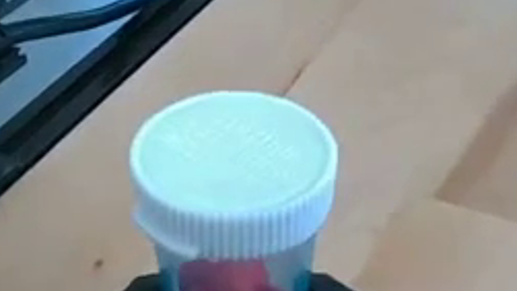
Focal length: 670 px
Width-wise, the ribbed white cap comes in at 1.0 inches.
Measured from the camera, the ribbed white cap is 3.3 inches away.
